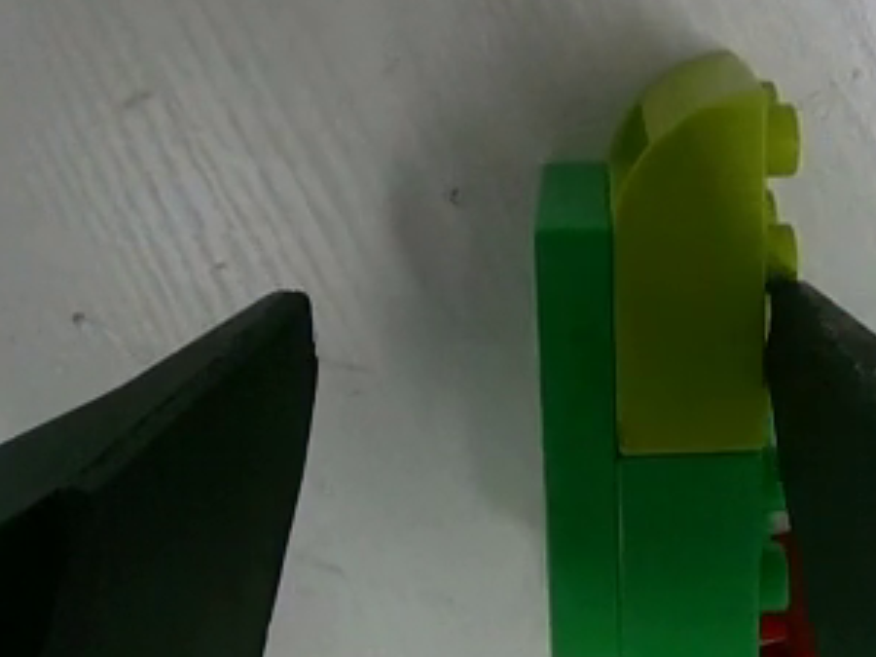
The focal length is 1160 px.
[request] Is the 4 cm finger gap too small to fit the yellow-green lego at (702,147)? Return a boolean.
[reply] False
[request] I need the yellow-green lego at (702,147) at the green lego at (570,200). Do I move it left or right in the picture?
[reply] Left
